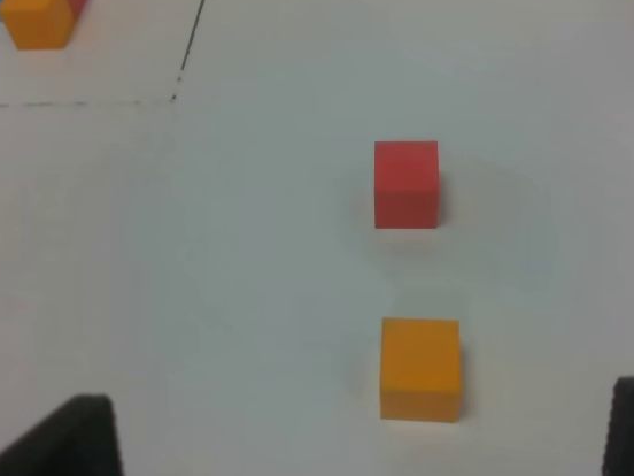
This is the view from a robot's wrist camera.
Query: Estimate the camera's range to pixel (86, 52). No need to be exact.
Result: Somewhere near 59 cm.
Query: What distance separates pixel (577, 475) from pixel (246, 298)? No need to be exact.
Result: Around 21 cm, point to point.
Query: Tell me the distance between the camera and pixel (246, 298). No need to be exact.
Result: 42 cm.
Query: distance pixel (455, 202) and pixel (61, 208)
No need to be exact.
Result: ~27 cm
Query: How far off is pixel (455, 202) from whoever took this picture? No need to be exact.
Result: 46 cm, roughly.
Query: What margin of depth does pixel (61, 208) have over pixel (194, 419)? No need to be exact.
Result: About 10 cm.
